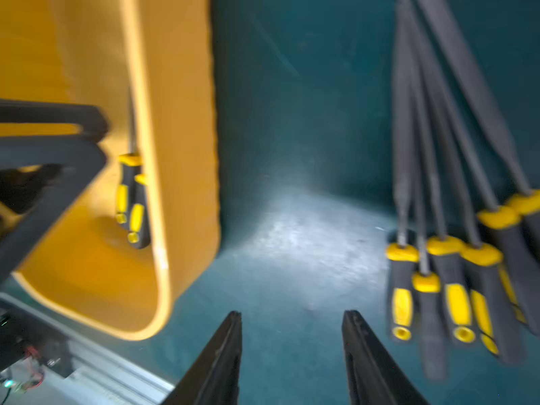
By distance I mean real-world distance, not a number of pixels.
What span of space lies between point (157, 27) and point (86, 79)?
141 mm

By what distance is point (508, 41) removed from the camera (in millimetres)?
99

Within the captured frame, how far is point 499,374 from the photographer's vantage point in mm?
133

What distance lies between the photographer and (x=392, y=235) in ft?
0.453

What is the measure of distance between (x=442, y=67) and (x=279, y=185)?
108 millimetres

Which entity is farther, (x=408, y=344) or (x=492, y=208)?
(x=408, y=344)

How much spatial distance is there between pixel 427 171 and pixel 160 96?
14.1cm

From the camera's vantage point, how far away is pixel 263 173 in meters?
0.160

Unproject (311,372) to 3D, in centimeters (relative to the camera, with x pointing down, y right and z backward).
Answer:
(12.9, 3.4, -18.5)

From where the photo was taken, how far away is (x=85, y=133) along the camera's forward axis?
0.371 ft

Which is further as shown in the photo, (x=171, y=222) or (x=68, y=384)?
(x=68, y=384)

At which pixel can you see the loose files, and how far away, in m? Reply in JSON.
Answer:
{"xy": [465, 245], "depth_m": 0.120}

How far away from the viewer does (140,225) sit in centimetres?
18.4

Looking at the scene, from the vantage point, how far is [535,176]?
0.350 feet

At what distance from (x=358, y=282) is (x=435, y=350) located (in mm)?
52

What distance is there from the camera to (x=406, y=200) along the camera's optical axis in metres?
0.125

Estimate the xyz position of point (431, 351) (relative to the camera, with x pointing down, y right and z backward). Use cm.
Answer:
(8.0, 9.3, -12.6)

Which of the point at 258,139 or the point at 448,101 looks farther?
the point at 258,139
